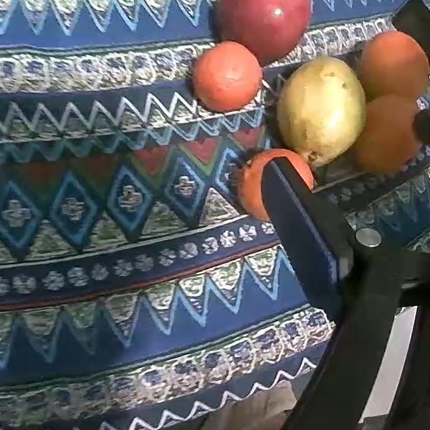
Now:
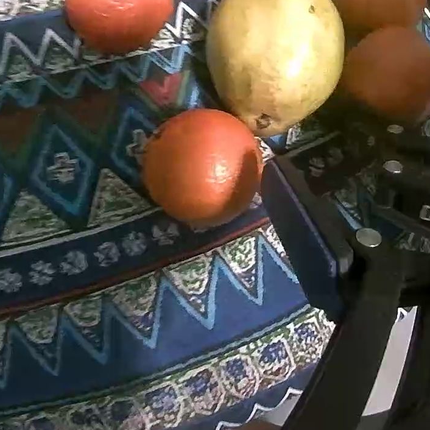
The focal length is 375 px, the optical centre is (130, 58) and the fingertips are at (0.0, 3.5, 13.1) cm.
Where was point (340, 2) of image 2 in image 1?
[366, 79]
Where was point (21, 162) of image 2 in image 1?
[157, 182]
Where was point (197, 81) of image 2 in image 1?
[269, 132]
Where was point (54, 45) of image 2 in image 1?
[180, 104]
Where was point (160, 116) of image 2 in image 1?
[247, 154]
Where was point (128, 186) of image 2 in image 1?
[225, 200]
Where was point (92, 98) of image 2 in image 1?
[204, 141]
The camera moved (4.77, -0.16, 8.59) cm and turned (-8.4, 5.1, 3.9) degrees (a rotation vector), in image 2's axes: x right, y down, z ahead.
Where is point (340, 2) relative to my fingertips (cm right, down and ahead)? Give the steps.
Same point in image 1: (366, 79)
Lens distortion: too large to triangulate
Depth ≈ 19.1 cm
Right of the camera ≈ 12.1 cm
Down from the camera ≈ -3.2 cm
From the fingertips = (right, down, depth) − fingertips = (12.1, -3.2, 19.1) − (0.0, 3.5, 13.1) = (12.1, -6.7, 6.0) cm
Between the fingers? no
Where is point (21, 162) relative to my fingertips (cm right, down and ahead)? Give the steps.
Same point in image 1: (157, 182)
Lens distortion: too large to triangulate
Depth ≈ 15.1 cm
Right of the camera ≈ -4.7 cm
Down from the camera ≈ 4.5 cm
From the fingertips = (right, down, depth) − fingertips = (-4.7, 4.5, 15.1) − (0.0, 3.5, 13.1) = (-4.7, 1.0, 2.0) cm
Between the fingers? no
